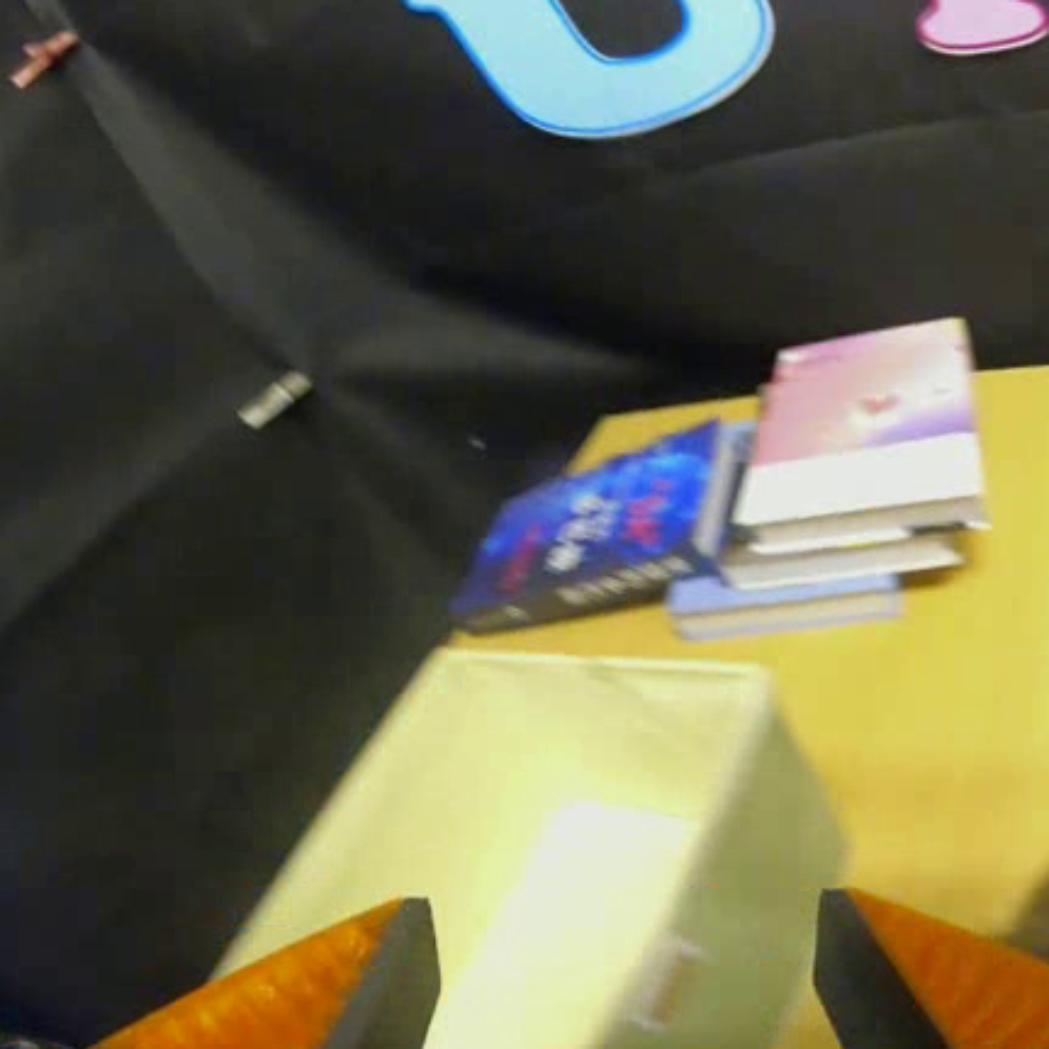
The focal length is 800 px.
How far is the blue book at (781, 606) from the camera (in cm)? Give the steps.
Real span ≈ 16.2 cm
Edges: (670, 609), (901, 603)
Span in the image = √((901 − 670)² + (609 − 603)²) = 231 px
Distance = focal length × real span ÷ span in the image = 800 × 16.2 ÷ 231 = 56.1 cm
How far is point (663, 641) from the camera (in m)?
0.603
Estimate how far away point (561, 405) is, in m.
1.018
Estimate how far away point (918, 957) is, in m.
0.108
